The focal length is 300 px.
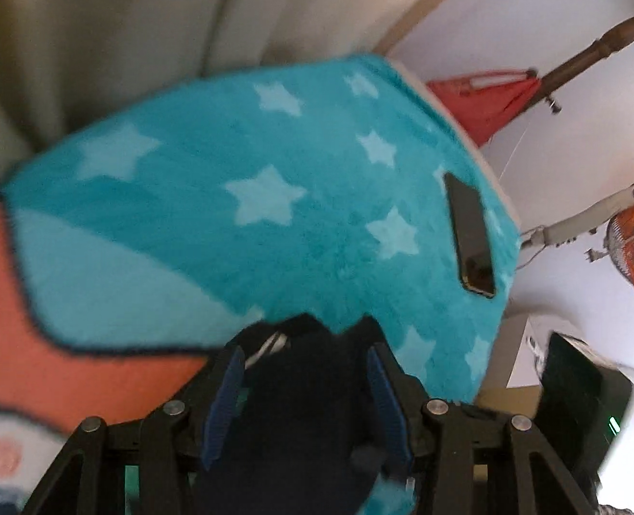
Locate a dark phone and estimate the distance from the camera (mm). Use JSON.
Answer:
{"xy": [472, 237], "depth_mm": 323}

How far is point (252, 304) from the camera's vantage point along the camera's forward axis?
17.4cm

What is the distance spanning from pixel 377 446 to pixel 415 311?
12.3cm

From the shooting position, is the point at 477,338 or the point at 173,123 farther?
the point at 477,338

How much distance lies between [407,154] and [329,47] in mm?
177

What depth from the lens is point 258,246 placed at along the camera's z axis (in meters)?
0.188

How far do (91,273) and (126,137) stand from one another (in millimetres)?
97

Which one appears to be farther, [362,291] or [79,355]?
[362,291]

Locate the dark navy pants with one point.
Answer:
(303, 410)

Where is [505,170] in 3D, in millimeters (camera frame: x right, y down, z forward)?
(514, -241, 661)

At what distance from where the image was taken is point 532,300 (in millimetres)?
868

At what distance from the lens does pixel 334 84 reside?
298 millimetres

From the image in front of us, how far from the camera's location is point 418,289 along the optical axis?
0.244 m

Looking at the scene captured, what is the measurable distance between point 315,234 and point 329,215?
0.022m

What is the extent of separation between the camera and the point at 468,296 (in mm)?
282

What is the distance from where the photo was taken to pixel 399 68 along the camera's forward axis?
414 mm

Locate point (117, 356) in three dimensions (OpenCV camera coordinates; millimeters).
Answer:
(-106, 52, 124)

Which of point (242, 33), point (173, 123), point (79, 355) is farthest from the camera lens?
point (242, 33)

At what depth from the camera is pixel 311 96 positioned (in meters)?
0.267
